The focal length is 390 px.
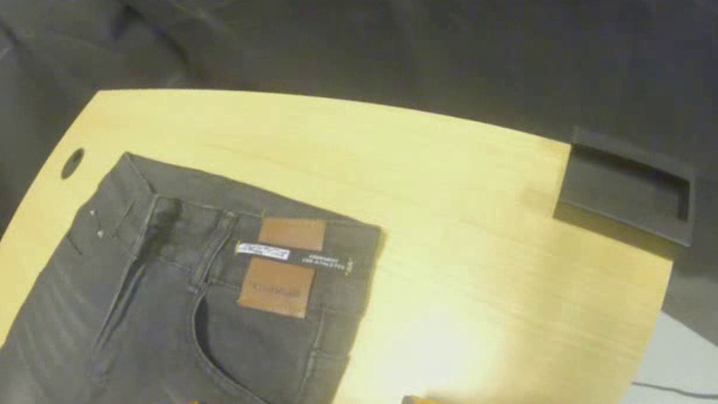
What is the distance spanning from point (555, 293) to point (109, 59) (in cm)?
89.0

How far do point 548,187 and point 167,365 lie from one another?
285 mm

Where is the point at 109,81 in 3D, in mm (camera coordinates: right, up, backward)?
(-523, 338, -698)

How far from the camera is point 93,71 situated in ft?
2.144

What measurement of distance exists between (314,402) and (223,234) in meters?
0.146

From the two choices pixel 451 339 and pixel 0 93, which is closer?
pixel 451 339

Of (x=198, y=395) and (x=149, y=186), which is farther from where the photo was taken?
(x=149, y=186)

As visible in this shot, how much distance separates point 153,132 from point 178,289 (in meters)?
0.250

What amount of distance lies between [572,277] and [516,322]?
45 mm

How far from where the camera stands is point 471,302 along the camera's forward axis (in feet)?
0.666

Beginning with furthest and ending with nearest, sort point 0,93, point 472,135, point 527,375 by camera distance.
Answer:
point 0,93 → point 472,135 → point 527,375

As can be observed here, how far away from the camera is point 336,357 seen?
7.92 inches

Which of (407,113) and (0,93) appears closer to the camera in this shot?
(407,113)

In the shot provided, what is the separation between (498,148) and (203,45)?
0.678 meters

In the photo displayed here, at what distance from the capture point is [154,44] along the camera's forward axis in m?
0.708

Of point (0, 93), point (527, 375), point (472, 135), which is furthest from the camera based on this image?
point (0, 93)

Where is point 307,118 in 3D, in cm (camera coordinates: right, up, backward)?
(-4.0, 8.1, -31.6)

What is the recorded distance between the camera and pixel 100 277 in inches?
11.02

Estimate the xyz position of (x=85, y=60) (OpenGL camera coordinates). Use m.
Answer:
(-0.546, 0.383, -0.627)

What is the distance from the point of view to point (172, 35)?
692mm

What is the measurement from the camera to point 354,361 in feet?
0.663

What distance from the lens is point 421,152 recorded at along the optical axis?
0.861 ft

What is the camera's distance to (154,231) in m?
0.283
